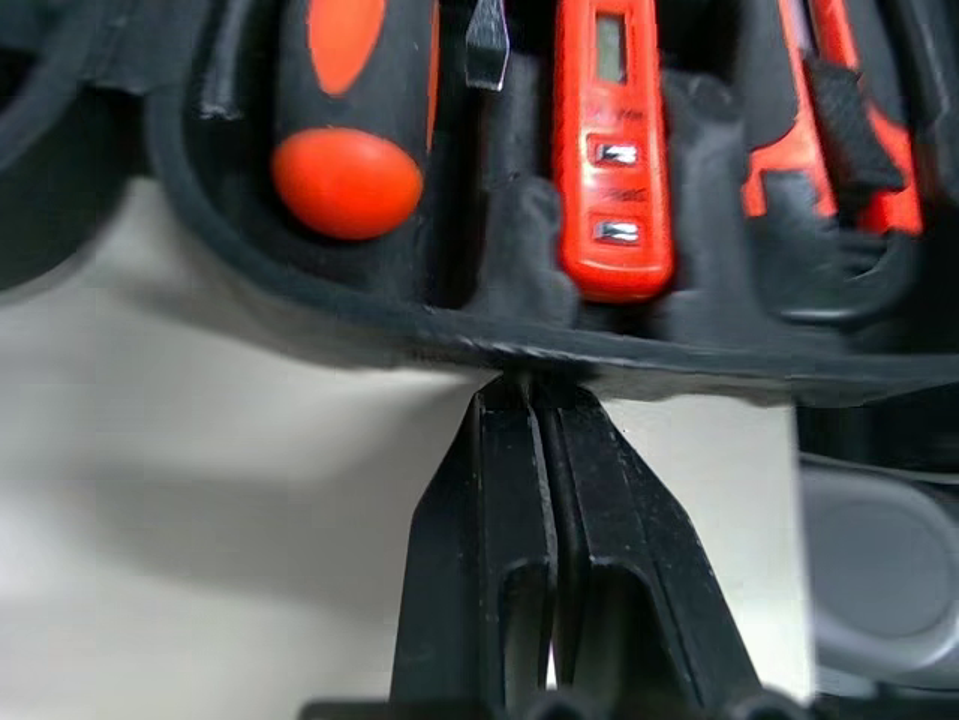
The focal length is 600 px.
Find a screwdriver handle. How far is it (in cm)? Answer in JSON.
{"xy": [354, 135], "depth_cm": 8.6}
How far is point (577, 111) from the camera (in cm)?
10.0
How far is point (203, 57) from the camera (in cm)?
8.4
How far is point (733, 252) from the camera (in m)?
0.100
